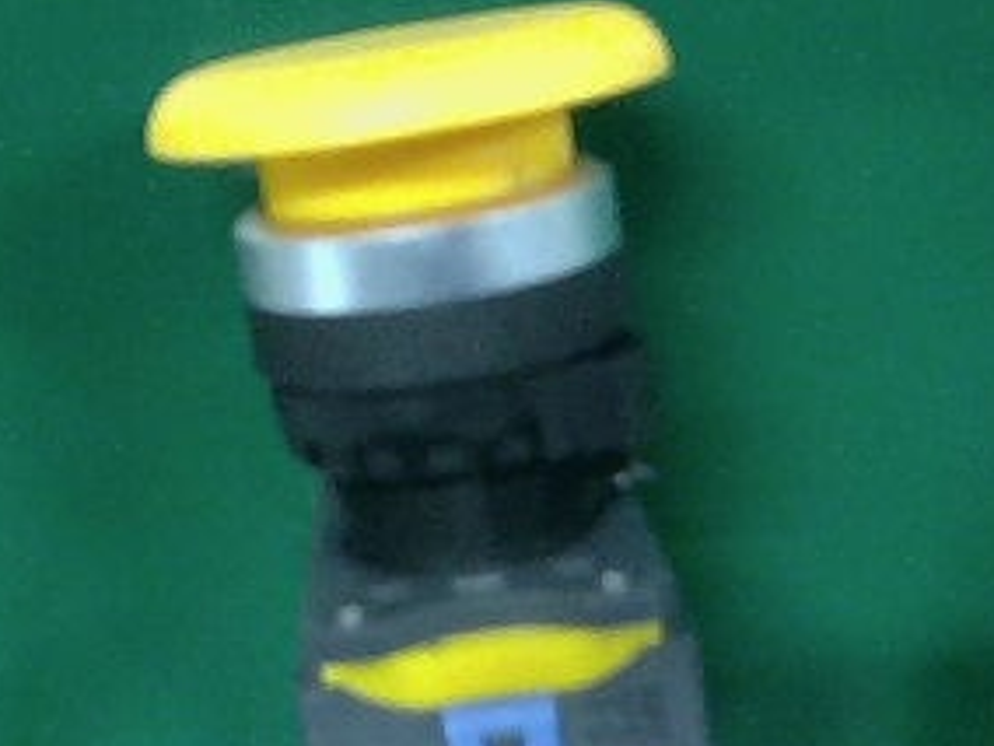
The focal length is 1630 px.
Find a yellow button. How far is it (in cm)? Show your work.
Position in the image: (439, 117)
Endpoints: (161, 159), (632, 89)
Apparent size = √((632 − 161)² + (159 − 89)²) = 476 px
Physical size ≈ 3.8 cm
Depth = focal length × physical size ÷ apparent size = 1630 × 3.8 ÷ 476 = 13.0 cm
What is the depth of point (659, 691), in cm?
12.8
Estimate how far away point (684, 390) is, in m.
0.142
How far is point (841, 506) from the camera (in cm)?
14.3
